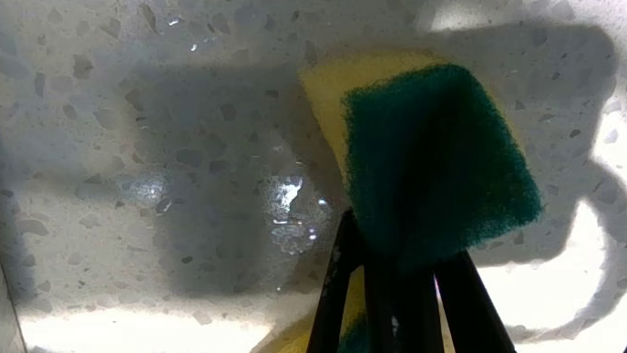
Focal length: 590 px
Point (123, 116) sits 12.3 cm from the camera.
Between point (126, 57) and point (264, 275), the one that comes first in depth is point (126, 57).
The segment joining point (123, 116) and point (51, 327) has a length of 6.4 cm.
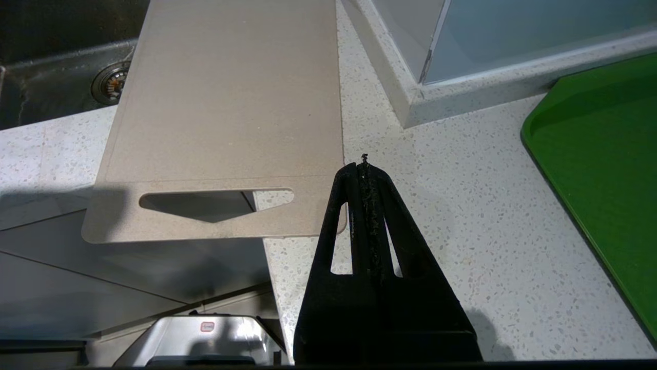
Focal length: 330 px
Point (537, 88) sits 37.5 cm from the camera.
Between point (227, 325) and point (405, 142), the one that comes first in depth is point (405, 142).
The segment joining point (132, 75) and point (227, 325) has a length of 68.9 cm.
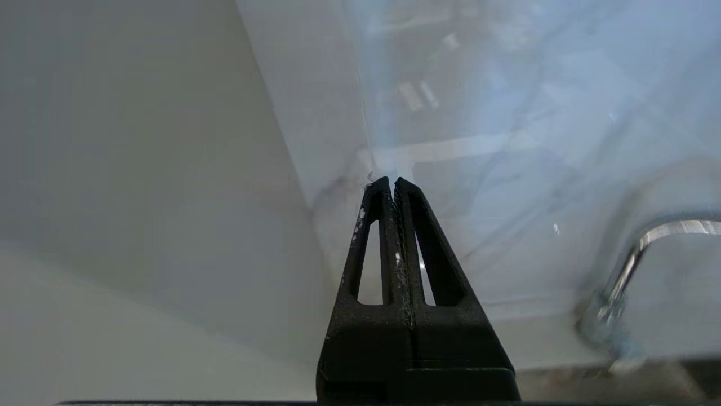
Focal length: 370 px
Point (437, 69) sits 41.1 cm from the camera.
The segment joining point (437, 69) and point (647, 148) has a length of 27.3 cm.
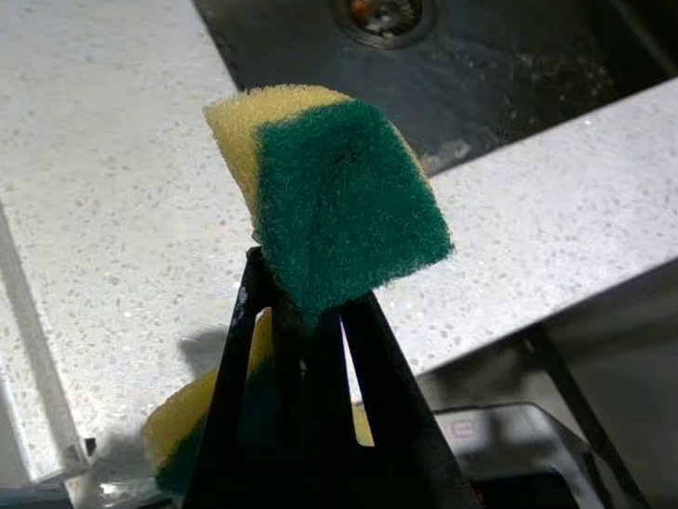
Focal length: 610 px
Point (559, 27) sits 70.9 cm from the camera.
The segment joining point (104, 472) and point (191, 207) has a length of 15.0 cm.
